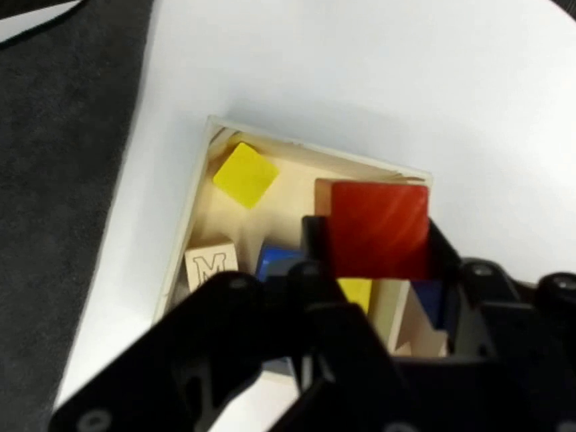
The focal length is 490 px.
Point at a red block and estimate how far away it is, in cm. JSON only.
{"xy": [376, 213], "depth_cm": 15.2}
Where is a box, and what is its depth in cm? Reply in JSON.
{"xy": [216, 220], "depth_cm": 32.3}
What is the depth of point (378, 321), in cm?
29.3
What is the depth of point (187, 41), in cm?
33.0
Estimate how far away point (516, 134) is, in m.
0.351
